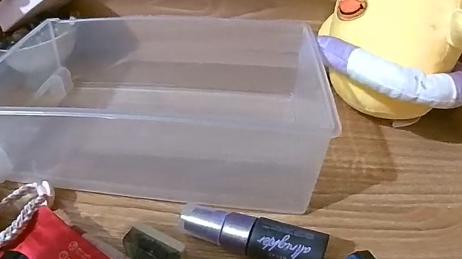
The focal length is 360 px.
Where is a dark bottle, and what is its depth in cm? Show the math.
Position in the image: (282, 245)
Edges: (247, 256), (257, 217)
Span in the image = √((257 - 247)² + (256 - 217)²) = 40 px
Actual span ≈ 2.2 cm
Depth = focal length × actual span / span in the image = 360 × 2.2 / 40 = 19.8 cm
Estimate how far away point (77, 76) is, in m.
0.372
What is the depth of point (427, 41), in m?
0.218
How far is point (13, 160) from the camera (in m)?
0.248
